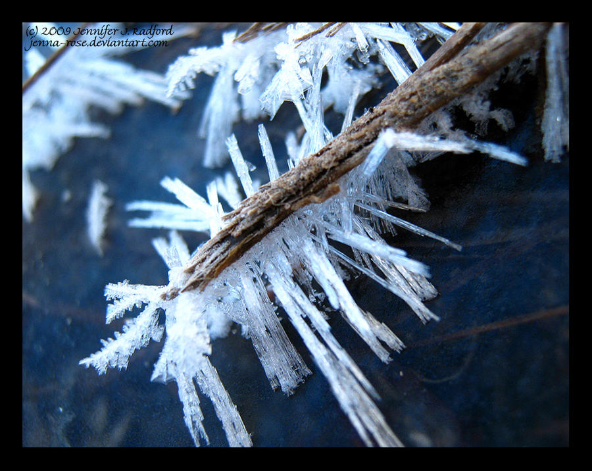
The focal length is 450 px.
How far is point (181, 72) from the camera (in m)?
0.070
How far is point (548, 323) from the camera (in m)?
0.046
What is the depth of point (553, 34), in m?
0.047
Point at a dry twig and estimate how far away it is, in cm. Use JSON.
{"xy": [361, 141], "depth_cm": 5.0}
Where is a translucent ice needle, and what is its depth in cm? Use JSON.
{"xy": [408, 225], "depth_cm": 5.3}
